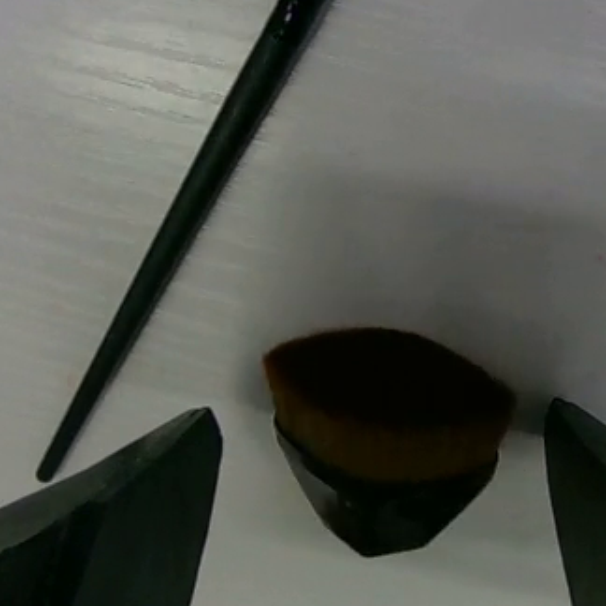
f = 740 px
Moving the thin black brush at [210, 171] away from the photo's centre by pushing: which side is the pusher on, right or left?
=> right
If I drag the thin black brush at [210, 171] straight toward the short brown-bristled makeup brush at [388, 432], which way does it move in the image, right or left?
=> right
